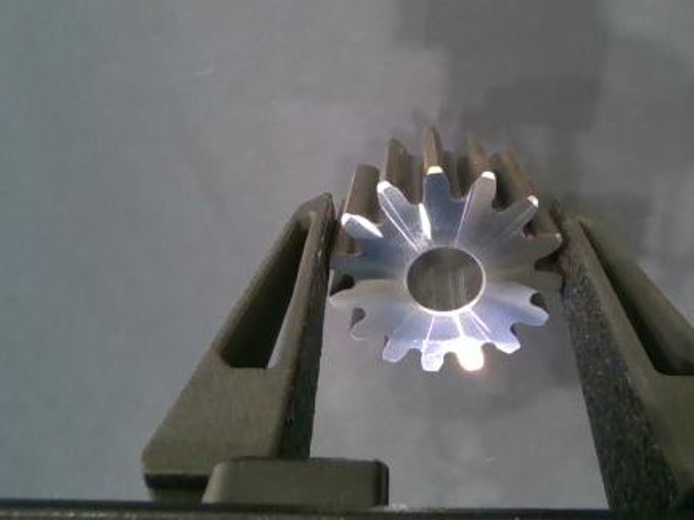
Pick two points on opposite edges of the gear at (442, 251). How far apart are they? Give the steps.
Actual span ≈ 4.5 cm
Edge pixels: (346, 232), (557, 275)
Span in the image = √((557 − 346)² + (275 − 232)²) = 215 px
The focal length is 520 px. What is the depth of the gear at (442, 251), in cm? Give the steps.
Depth = focal length × actual span ÷ span in the image = 520 × 4.5 ÷ 215 = 10.9 cm
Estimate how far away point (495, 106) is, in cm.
17.3
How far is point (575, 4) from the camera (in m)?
0.157
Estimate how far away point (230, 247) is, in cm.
21.2
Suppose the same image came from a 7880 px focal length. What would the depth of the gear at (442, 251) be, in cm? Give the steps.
Depth = focal length × actual span ÷ span in the image = 7880 × 4.5 ÷ 215 = 164.9 cm
